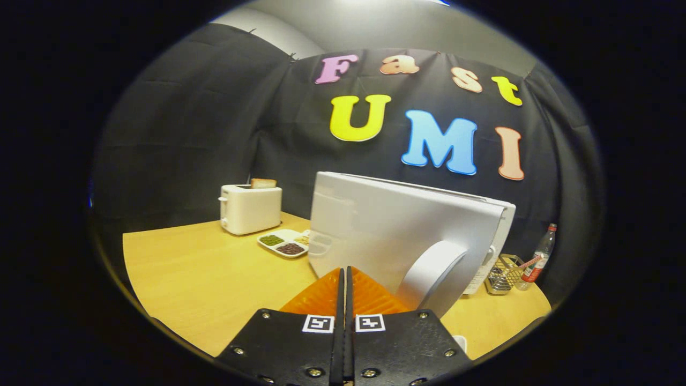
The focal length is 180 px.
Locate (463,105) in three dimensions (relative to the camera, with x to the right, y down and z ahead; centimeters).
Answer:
(56.9, -53.6, 60.8)

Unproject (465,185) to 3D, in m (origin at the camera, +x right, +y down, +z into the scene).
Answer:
(0.508, -0.074, 0.642)

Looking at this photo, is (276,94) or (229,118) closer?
(229,118)

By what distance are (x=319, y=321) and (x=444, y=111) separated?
933 millimetres

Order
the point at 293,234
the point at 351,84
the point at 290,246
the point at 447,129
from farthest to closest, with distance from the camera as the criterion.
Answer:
1. the point at 351,84
2. the point at 447,129
3. the point at 293,234
4. the point at 290,246

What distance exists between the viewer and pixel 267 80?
82.6 cm

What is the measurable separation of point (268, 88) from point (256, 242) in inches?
44.44

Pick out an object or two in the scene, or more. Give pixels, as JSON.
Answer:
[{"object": "tabletop", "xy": [203, 279]}]

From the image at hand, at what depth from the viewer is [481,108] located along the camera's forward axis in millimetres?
571

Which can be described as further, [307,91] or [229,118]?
[307,91]

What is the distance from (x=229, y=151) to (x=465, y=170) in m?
1.22

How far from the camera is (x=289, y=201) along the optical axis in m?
0.91

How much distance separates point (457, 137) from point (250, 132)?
3.713ft

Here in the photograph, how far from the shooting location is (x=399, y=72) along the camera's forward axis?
0.71 m

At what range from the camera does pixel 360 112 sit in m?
0.79

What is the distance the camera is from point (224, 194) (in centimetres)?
46.0

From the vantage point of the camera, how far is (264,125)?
3.086ft

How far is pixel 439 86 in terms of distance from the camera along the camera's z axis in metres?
0.64
